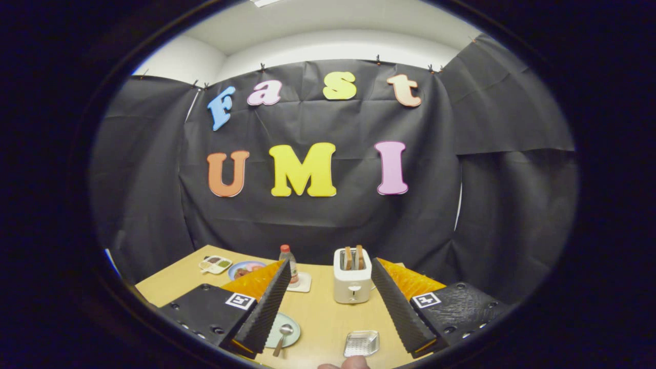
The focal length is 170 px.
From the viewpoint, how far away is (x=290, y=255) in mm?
515

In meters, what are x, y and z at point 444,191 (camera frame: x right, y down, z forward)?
(0.620, 0.024, 0.765)

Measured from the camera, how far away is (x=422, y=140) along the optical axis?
2.549 feet

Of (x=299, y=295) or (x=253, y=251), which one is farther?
(x=253, y=251)

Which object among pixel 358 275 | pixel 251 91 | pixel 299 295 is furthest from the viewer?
pixel 251 91

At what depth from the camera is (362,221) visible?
32.45 inches

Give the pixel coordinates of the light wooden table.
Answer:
(328, 318)

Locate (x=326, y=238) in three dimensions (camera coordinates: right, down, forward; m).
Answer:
(-0.035, 0.304, 0.832)

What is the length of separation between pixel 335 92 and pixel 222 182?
914 mm

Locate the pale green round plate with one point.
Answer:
(290,337)

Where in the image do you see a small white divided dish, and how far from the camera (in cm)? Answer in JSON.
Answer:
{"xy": [216, 263], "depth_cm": 56.9}

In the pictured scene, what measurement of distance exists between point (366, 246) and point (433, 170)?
1.962ft

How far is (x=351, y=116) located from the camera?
821 mm

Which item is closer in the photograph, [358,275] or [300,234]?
[358,275]

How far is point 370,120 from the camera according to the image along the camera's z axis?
0.815 meters

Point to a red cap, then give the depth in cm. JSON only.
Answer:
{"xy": [285, 248], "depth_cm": 50.4}

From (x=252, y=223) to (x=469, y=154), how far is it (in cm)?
128.1

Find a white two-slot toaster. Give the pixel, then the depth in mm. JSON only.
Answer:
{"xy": [352, 282], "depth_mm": 400}

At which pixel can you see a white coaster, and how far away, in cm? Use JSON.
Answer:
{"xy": [303, 283], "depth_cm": 55.9}

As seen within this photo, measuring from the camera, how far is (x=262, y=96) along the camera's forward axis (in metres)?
0.824

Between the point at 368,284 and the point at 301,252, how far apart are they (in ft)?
1.711

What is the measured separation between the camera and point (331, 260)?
83.6 centimetres

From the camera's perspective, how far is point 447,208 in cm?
76.6
